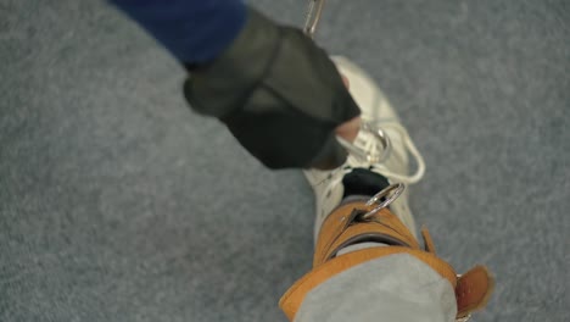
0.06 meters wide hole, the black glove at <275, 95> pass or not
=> No
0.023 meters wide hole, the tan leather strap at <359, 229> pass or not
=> No
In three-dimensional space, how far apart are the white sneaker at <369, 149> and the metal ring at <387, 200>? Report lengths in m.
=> 0.166 meters
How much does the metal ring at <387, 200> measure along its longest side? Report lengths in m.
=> 0.061 meters
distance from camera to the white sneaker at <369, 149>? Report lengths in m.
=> 1.021 meters
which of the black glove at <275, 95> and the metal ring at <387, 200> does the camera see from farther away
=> The metal ring
